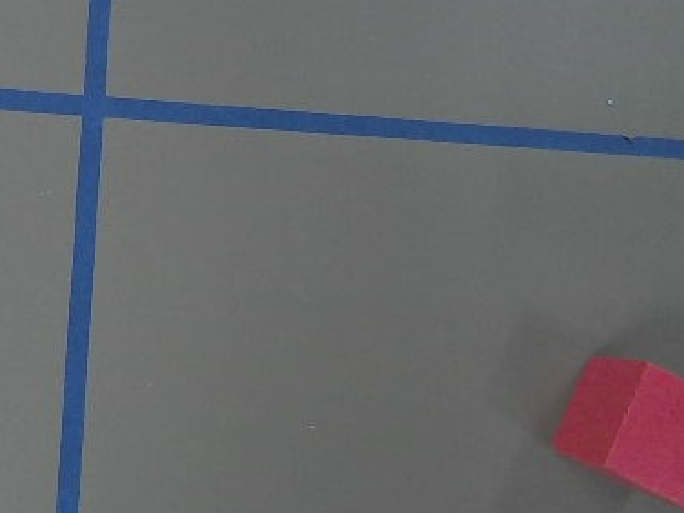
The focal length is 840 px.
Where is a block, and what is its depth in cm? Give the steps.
Pixel: (639, 424)
Opposite edges: (625, 480), (672, 374)
Span in the image = √((672 - 625)² + (480 - 374)²) = 116 px
Actual span ≈ 5.2 cm
Depth = focal length · actual span / span in the image = 840 · 5.2 / 116 = 37.7 cm
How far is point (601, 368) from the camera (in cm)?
40.8
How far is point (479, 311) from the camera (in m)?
0.418
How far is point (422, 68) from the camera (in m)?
0.422
